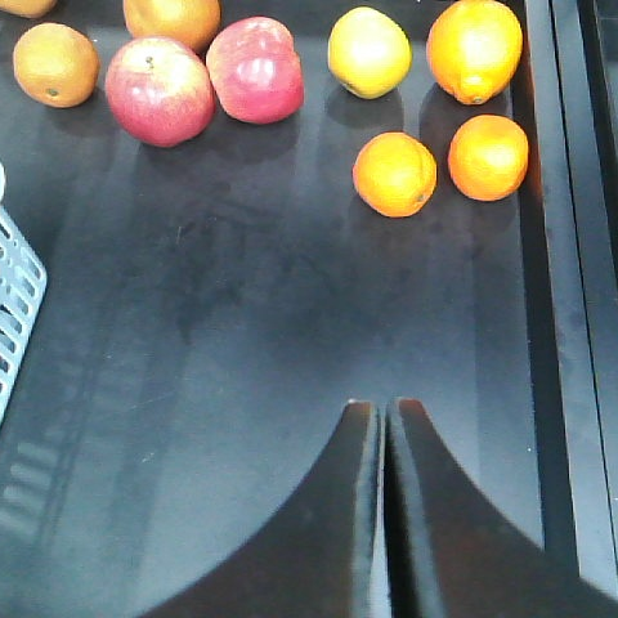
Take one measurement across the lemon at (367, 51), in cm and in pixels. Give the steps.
True span ≈ 7.5 cm
Endpoints: (339, 80), (396, 24)
Apparent span = √((396 − 339)² + (80 − 24)²) = 80 px
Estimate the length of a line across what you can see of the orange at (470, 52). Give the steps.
True span ≈ 9.1 cm
Endpoints: (426, 52), (520, 52)
Apparent span = 520 − 426 = 94 px
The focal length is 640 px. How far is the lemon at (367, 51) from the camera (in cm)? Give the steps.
Distance = focal length × true span / apparent span = 640 × 7.5 / 80 = 60.0 cm
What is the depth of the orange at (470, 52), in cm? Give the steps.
Distance = focal length × true span / apparent span = 640 × 9.1 / 94 = 62.0 cm
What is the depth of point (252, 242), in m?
0.582
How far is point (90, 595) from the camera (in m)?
0.445
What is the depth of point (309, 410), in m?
0.513
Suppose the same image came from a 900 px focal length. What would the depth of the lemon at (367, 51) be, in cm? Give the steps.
Distance = focal length × true span / apparent span = 900 × 7.5 / 80 = 84.4 cm
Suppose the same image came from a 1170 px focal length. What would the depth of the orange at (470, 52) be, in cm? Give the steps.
Distance = focal length × true span / apparent span = 1170 × 9.1 / 94 = 113.3 cm
